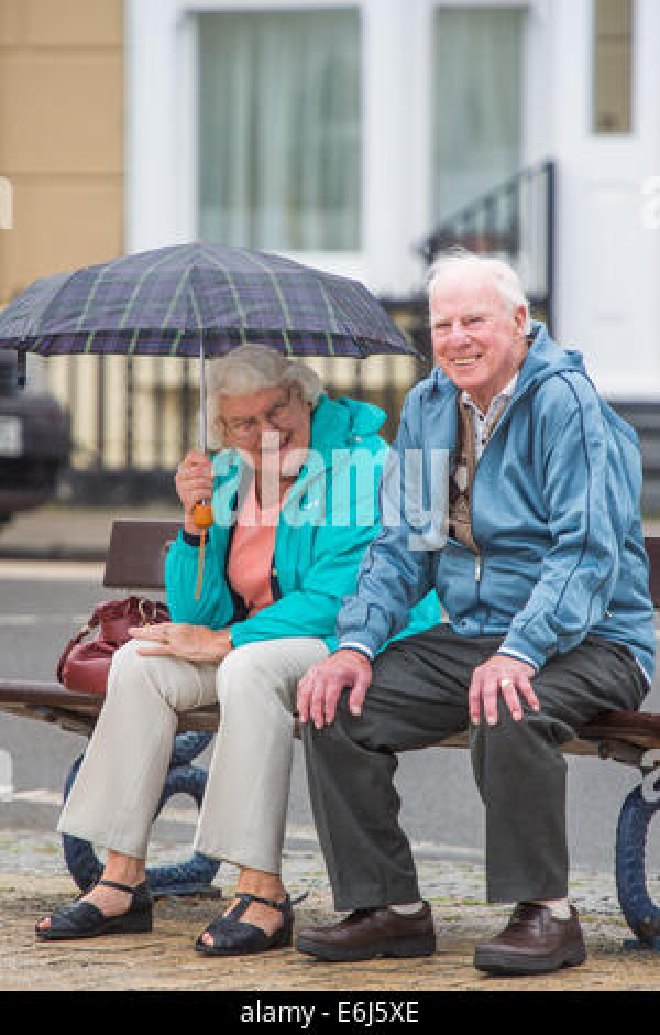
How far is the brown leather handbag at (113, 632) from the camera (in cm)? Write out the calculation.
Opposite edges: (145, 597), (67, 689)
True size ≈ 28.3 cm
Size in the image = √((145 − 67)² + (689 − 597)²) = 121 px
Focal length ≈ 4260 px
Depth = focal length × true size ÷ size in the image = 4260 × 28.3 ÷ 121 = 996.3 cm
